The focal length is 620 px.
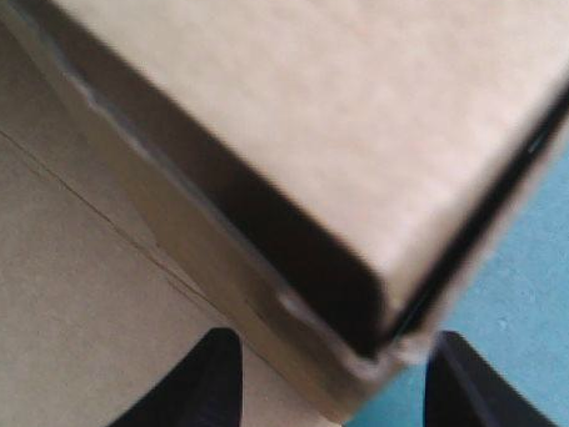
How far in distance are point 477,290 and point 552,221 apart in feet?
0.143

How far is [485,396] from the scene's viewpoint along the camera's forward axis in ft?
0.299

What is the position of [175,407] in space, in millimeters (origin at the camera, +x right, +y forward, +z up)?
(-15, 89, -27)

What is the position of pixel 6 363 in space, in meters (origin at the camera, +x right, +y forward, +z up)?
(-0.109, 0.255, -0.060)

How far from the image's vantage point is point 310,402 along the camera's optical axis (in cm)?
23.3

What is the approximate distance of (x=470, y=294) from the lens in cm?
24.6

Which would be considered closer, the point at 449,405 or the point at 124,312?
the point at 449,405

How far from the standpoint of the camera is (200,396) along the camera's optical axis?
92 mm

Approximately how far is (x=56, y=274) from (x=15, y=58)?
0.103 meters

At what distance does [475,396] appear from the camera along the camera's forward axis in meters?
0.091

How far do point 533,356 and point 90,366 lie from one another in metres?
0.175

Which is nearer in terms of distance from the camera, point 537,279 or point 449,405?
point 449,405

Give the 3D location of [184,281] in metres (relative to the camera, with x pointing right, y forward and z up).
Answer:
(-0.041, 0.256, -0.028)

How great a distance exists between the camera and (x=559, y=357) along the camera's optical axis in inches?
9.35

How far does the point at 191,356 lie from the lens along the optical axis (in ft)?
0.345

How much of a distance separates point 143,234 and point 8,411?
3.33 inches

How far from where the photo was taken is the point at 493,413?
0.284ft

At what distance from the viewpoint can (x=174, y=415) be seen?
87mm

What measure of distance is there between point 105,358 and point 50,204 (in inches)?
2.77

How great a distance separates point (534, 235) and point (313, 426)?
0.388 ft
